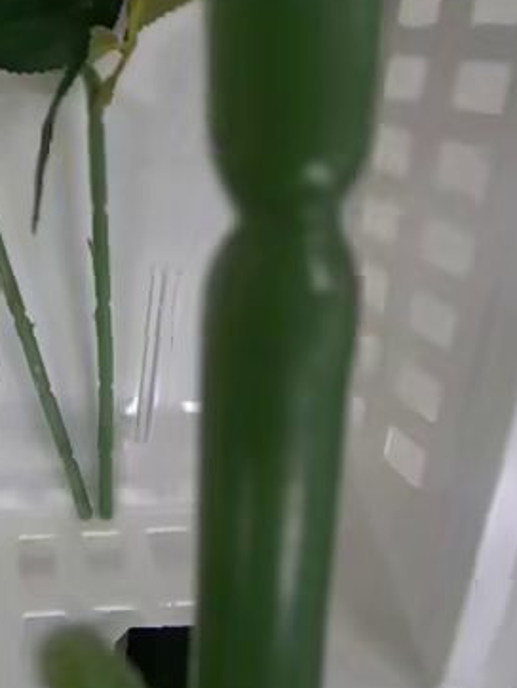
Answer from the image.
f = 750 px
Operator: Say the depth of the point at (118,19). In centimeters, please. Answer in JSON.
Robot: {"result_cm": 22.8}
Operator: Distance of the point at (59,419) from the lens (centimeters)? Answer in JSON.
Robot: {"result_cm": 28.1}
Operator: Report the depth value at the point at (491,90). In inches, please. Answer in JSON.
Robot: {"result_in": 8.6}
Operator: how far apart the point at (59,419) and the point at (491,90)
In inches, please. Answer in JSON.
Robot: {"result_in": 7.4}
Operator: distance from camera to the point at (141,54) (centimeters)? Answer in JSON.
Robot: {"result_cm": 24.7}
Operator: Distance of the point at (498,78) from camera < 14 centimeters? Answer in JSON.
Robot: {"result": false}
